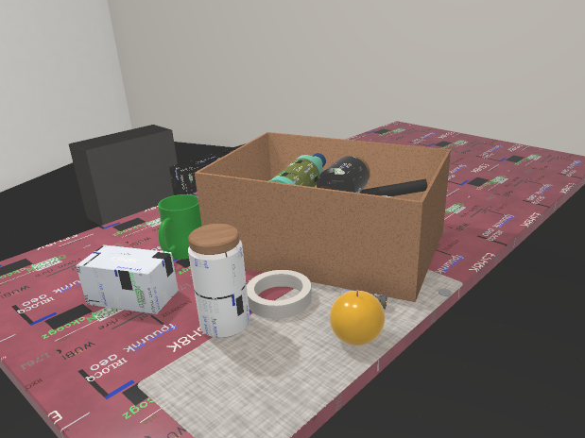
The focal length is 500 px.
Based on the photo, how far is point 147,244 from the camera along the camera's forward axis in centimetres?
99.4

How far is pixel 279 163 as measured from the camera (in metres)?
1.071

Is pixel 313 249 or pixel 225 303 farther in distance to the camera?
pixel 313 249

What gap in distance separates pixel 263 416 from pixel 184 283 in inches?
13.10

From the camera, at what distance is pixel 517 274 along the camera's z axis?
2181 mm

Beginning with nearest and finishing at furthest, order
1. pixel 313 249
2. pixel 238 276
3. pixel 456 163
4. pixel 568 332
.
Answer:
pixel 238 276 < pixel 313 249 < pixel 456 163 < pixel 568 332

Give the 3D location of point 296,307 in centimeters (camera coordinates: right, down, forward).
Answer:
(0.6, 13.2, 75.1)

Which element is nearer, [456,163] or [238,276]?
[238,276]

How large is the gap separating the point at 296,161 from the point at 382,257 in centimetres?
25.0

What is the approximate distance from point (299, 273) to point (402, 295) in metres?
0.170

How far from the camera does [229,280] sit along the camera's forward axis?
26.62 inches

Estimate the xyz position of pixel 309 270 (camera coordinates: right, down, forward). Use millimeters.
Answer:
(29, 85, 829)

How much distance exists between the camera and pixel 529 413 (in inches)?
58.04

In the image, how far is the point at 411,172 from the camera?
952 mm

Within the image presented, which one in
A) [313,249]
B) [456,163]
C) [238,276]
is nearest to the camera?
[238,276]

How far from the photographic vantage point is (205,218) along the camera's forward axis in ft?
2.878

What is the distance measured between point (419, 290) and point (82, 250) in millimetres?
631

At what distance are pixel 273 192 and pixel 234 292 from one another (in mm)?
184

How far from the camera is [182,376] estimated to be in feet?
2.143

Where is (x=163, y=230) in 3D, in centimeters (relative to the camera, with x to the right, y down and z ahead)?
(-22.0, 2.0, 87.8)

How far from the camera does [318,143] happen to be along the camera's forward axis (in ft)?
3.319

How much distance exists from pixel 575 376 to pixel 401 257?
1.249m
